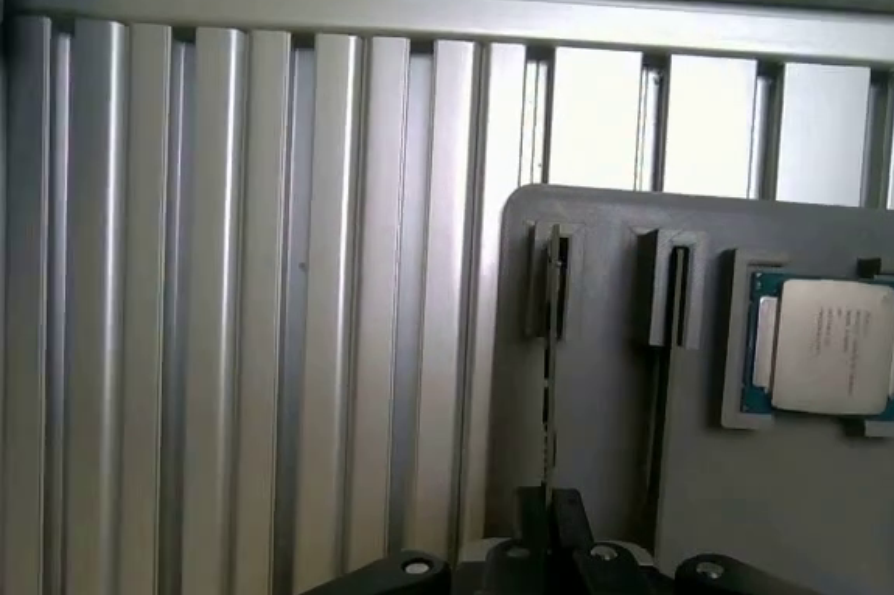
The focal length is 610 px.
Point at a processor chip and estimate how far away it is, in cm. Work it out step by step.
Pixel: (834, 347)
Edges: (828, 413), (839, 282)
Size in pixels = √((839 − 828)² + (413 − 282)²) = 131 px
Physical size ≈ 4.1 cm
Distance from the camera = focal length × physical size ÷ size in pixels = 610 × 4.1 ÷ 131 = 19.1 cm
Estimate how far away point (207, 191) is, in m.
0.207
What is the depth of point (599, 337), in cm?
20.2
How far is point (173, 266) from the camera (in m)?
0.209
